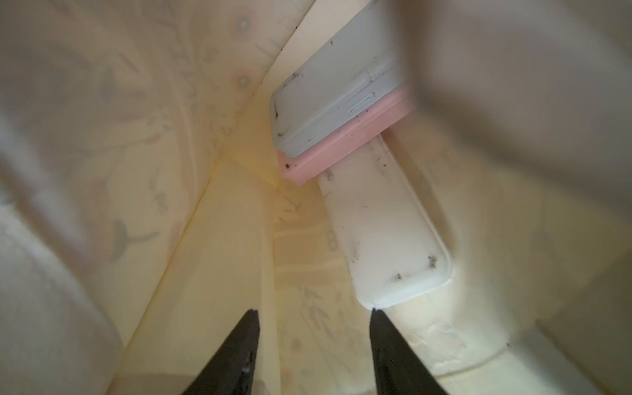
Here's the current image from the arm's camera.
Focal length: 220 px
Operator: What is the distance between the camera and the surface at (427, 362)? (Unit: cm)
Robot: Maybe 15.9 centimetres.
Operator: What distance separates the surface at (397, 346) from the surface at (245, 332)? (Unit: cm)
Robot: Roughly 5.2 centimetres.
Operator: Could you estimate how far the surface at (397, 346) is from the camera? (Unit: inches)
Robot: About 2.8 inches from the camera.
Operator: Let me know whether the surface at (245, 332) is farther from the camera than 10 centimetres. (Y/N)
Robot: N
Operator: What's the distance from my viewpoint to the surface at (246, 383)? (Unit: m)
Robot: The depth is 0.082 metres.
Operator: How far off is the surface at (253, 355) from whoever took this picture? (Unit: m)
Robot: Roughly 0.089 metres.
